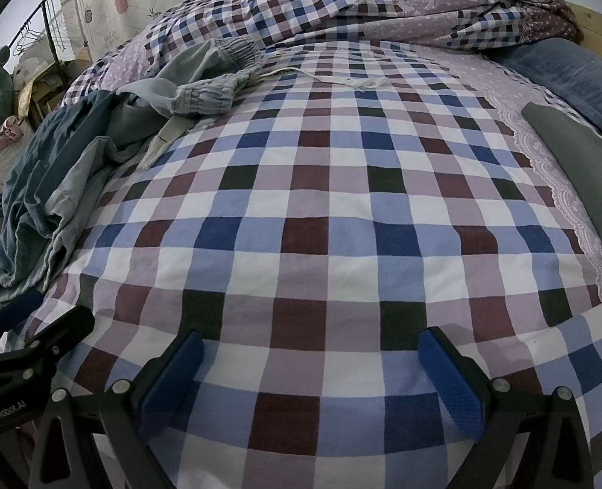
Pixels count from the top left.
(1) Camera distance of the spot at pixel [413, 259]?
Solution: About 12.2 cm.
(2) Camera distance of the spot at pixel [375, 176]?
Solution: About 15.6 cm.
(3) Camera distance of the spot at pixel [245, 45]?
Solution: About 31.2 cm.
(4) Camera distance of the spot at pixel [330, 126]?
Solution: About 19.7 cm.
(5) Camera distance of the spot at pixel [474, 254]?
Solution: About 11.5 cm.
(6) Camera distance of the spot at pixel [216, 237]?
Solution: About 14.3 cm.
